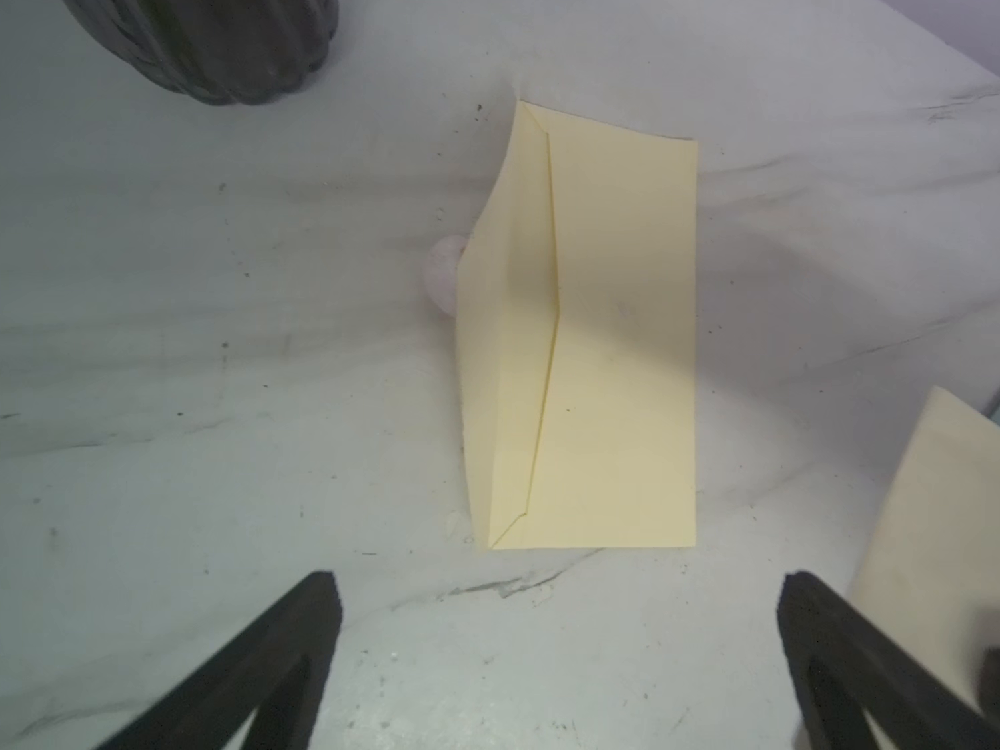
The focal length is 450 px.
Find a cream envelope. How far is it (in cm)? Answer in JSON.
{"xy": [621, 337], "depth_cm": 24.9}
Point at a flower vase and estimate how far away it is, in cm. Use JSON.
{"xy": [213, 19], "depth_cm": 17.1}
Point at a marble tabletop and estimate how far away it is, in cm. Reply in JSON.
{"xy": [179, 365], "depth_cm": 19.4}
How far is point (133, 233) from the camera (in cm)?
19.6
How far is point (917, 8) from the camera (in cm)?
35.5
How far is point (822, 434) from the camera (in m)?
0.277
